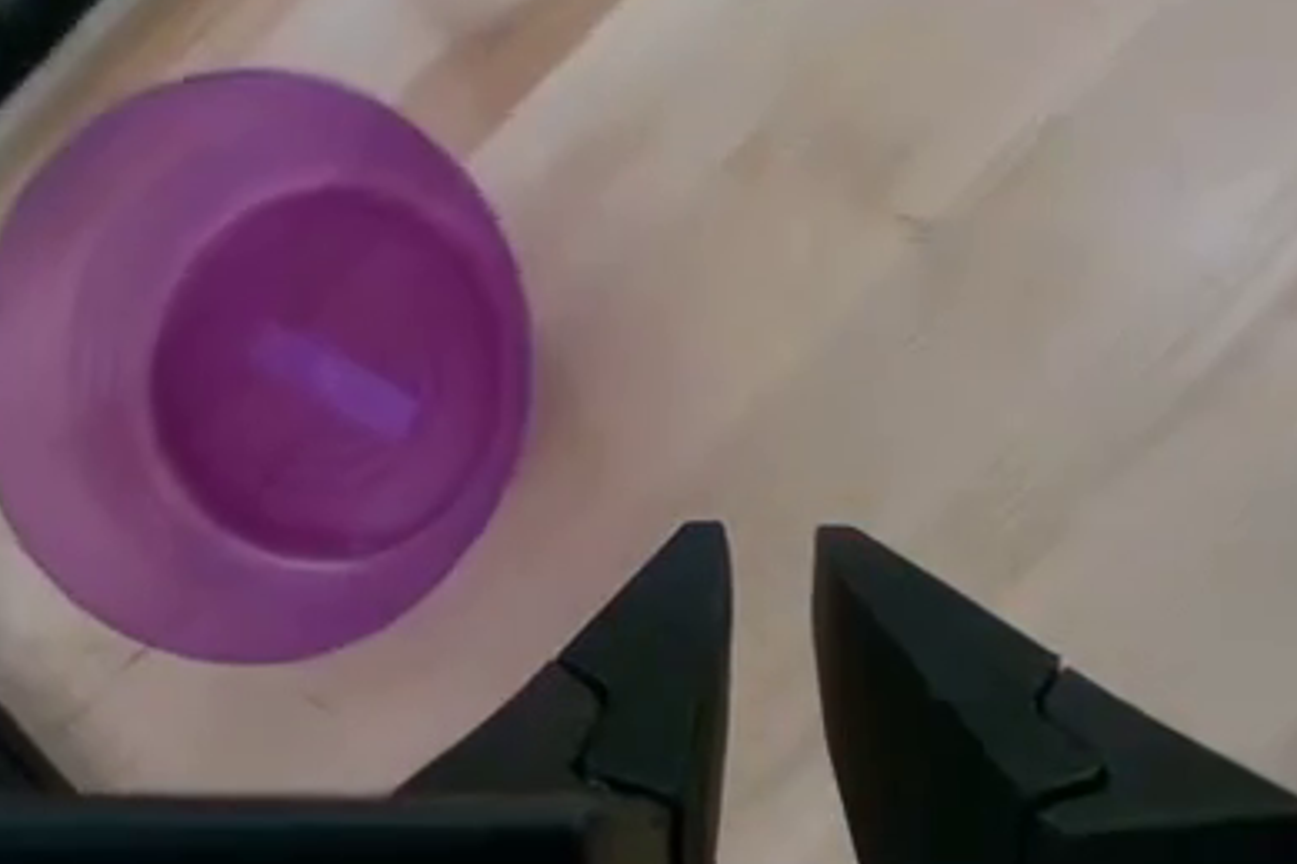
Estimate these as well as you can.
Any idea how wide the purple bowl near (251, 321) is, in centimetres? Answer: 14.7 centimetres
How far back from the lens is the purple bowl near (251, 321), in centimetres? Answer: 27.4 centimetres
